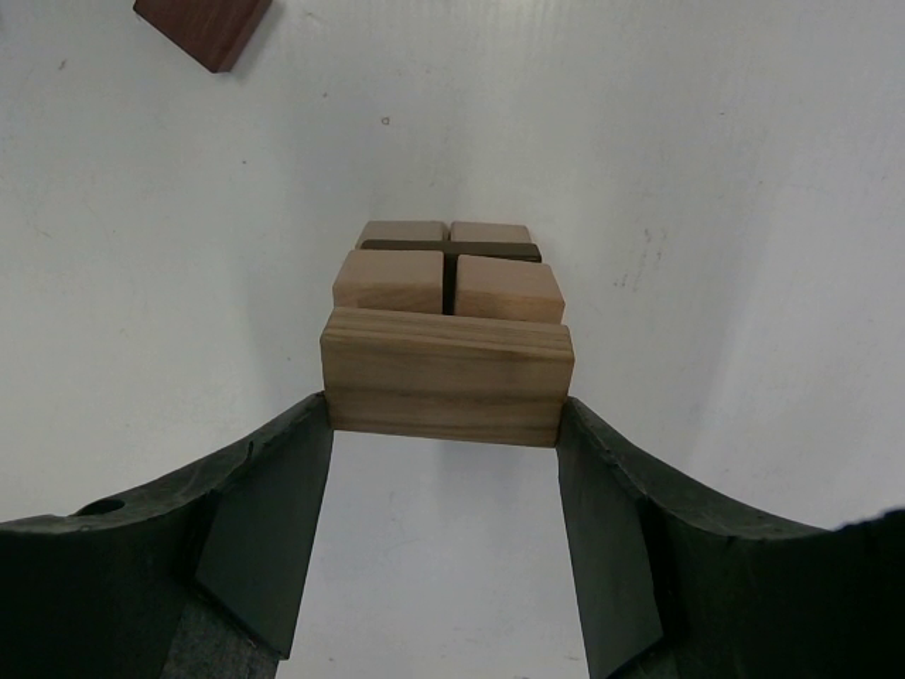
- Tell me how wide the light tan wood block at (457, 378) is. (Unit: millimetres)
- 32 millimetres
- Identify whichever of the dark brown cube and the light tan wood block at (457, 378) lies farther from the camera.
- the dark brown cube
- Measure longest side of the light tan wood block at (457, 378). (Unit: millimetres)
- 61 millimetres
